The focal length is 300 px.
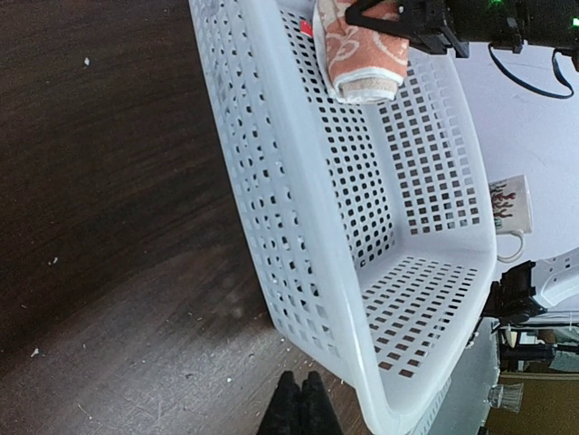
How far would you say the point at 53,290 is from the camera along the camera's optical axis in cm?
11.4

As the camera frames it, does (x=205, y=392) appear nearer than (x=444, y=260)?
Yes

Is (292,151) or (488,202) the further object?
(488,202)

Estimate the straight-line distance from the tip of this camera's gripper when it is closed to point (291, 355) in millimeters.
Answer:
125

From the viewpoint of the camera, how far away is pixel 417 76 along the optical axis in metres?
0.271

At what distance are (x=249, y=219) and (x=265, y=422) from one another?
0.135 m

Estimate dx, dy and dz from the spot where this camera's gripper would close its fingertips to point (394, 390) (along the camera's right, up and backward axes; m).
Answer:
(0.052, -0.037, -0.052)

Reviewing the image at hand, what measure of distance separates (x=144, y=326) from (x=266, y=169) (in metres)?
0.107

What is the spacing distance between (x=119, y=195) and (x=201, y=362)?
10.7 cm

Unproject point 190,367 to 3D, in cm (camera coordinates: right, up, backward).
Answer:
(-6.3, -8.2, -15.8)

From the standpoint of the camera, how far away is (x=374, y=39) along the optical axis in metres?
0.217

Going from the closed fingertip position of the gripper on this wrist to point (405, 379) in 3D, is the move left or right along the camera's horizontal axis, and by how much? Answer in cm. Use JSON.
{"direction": "right", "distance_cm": 6.1}

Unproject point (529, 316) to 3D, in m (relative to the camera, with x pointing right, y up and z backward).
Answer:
(0.352, -0.136, -0.356)

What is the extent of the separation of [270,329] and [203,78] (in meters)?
0.178

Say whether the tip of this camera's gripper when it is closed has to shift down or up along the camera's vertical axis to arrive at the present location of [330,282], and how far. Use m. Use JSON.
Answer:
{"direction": "up", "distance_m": 0.035}

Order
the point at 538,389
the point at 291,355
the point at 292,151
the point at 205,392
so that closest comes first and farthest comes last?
1. the point at 292,151
2. the point at 205,392
3. the point at 291,355
4. the point at 538,389

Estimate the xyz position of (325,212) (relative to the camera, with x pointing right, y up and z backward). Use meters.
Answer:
(0.009, 0.004, -0.093)

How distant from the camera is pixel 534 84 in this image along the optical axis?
1.297 ft

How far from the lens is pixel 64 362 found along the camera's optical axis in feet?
0.364

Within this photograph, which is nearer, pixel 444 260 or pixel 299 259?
pixel 299 259

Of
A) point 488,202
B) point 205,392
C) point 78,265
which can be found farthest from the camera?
point 488,202

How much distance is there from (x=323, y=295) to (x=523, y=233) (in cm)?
42.6

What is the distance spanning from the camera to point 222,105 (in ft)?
0.565

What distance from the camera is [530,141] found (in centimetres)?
44.8

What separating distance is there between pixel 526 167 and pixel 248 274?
575 millimetres

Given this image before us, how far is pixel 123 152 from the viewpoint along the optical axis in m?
0.146

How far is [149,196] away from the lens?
0.156 m
